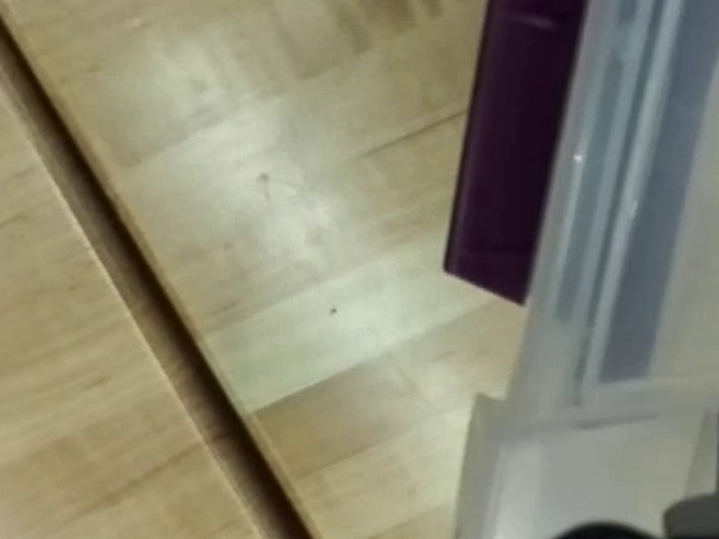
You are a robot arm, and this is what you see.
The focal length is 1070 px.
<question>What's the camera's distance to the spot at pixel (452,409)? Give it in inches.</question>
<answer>12.9 inches.</answer>
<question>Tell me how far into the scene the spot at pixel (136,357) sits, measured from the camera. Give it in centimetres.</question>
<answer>33.8 centimetres.</answer>
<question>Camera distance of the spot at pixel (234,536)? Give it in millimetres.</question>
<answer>346 millimetres.</answer>
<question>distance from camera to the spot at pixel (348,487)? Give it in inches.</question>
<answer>13.3 inches.</answer>
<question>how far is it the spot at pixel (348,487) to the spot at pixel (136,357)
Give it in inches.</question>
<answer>2.9 inches.</answer>
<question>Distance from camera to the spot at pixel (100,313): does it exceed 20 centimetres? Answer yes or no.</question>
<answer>Yes.</answer>
